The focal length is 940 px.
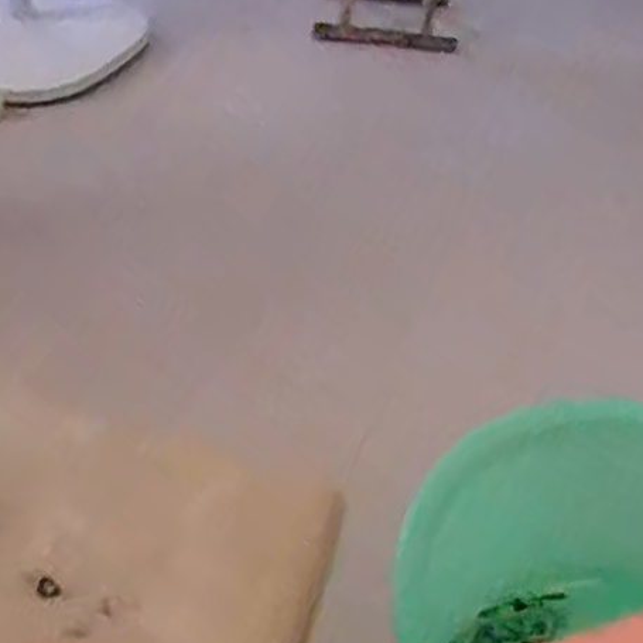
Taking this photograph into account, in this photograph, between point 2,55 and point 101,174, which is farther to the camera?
point 101,174

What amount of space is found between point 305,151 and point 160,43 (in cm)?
37.6

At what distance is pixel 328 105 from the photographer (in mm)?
1920

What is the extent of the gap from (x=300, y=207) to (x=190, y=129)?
0.296 m

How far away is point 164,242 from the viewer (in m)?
2.042

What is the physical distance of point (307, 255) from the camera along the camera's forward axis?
2.086 meters

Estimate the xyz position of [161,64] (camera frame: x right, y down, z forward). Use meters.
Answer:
(-0.325, -0.522, 1.880)

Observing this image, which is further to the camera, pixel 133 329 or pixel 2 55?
pixel 133 329

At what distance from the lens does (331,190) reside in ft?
6.766

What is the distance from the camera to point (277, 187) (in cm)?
203.4

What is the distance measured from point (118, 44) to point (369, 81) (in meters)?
0.502

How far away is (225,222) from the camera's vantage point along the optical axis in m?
2.061

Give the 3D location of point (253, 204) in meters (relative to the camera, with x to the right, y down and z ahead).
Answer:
(-0.148, -0.255, 2.037)

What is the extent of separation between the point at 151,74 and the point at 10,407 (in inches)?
30.29

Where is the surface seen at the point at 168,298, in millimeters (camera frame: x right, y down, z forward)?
(-335, -51, 2072)

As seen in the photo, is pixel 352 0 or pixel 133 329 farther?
pixel 133 329

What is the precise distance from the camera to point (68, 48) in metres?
1.714

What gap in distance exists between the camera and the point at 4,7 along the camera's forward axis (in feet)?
5.375

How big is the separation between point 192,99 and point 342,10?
362mm

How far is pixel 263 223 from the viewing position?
6.842 feet

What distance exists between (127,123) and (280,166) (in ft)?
1.092
